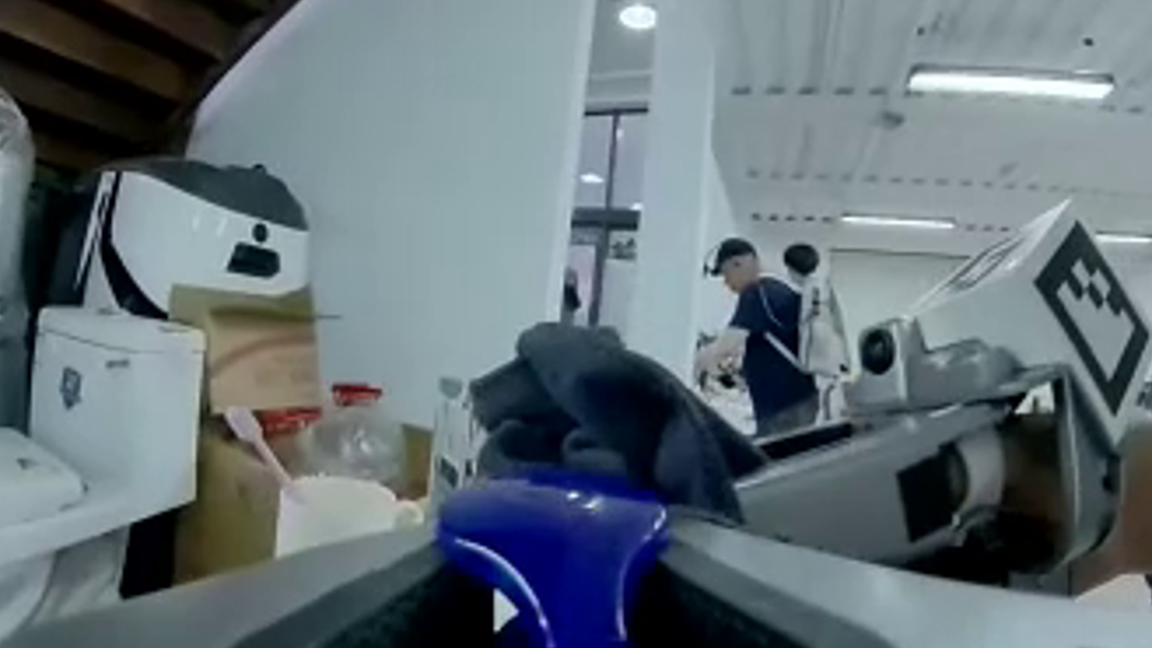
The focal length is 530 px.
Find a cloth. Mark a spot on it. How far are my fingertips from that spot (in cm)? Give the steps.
Where the fingertips would meet: pixel (579, 507), depth: about 11.0 cm
Cloth: pixel (579, 401), depth: about 13.6 cm
Forward = object depth - fingertip depth = 13.6 - 11.0 = 2.6 cm
Right of the fingertips: about 0.2 cm
Down from the fingertips: about -1.7 cm
Total distance = sqrt(forward^2 + right^2 + down^2) = sqrt(2.6^2 + 0.2^2 + (-1.7)^2) = 3.1 cm
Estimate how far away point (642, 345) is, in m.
2.015
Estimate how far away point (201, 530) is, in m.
0.872
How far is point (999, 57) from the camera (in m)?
2.465
